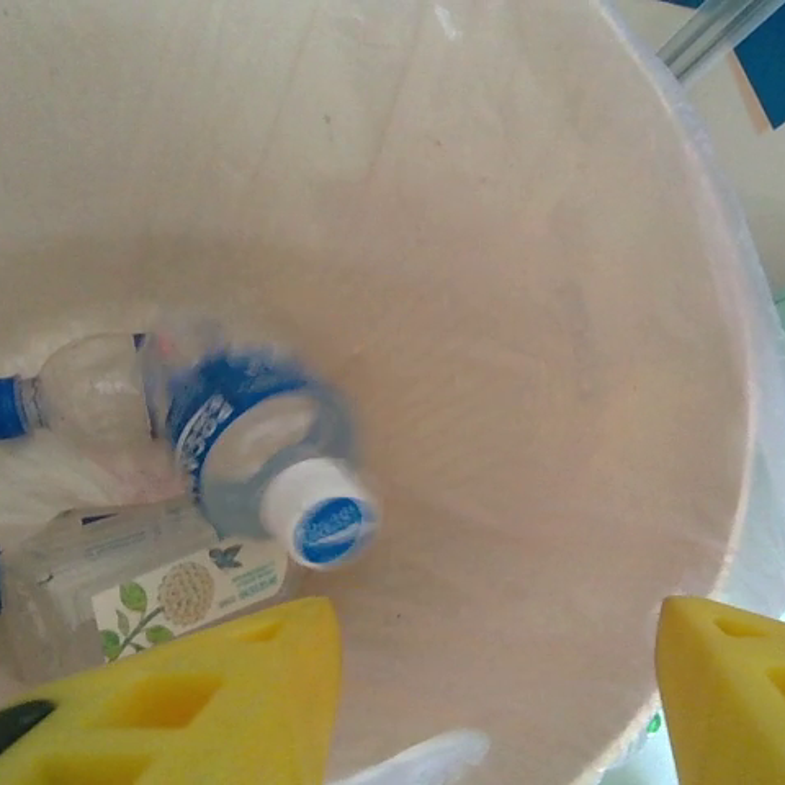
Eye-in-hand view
left/right shift for the bin at (465, 197): Left 1.2 cm
gripper line to the bin at (465, 197), vertical (wrist cam): Up 2.9 cm
fingertips to the bin at (465, 197) along approach axis: 20.5 cm
